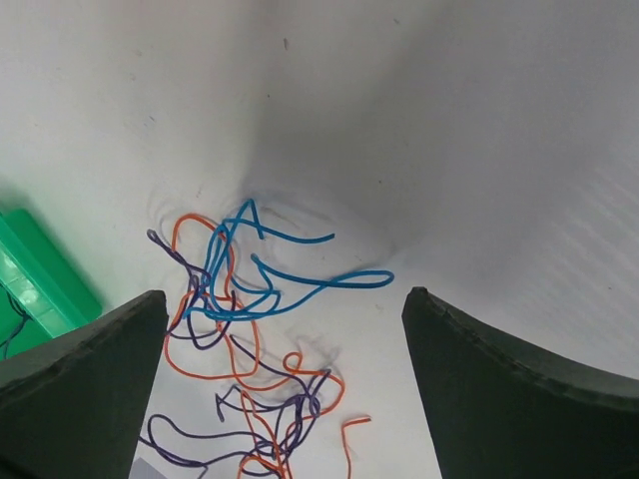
(1) Please estimate how far the spot at (5, 325) lies from the spot at (191, 165). Measure in centimetres.
Solution: About 33 cm apart.
(2) Please estimate how far the spot at (508, 31) lies from the spot at (65, 286). Measure in centimetres.
Solution: About 31 cm apart.
(3) Please estimate how far the spot at (411, 118) lies from the spot at (445, 444). Measure in centimetres.
Solution: About 9 cm apart.
(4) Estimate the camera's range to the spot at (411, 118). Measure in centimetres.
Solution: I'd estimate 14 cm.
(5) The spot at (191, 165) or the spot at (445, 444), which one's closer?
Solution: That's the spot at (445, 444).
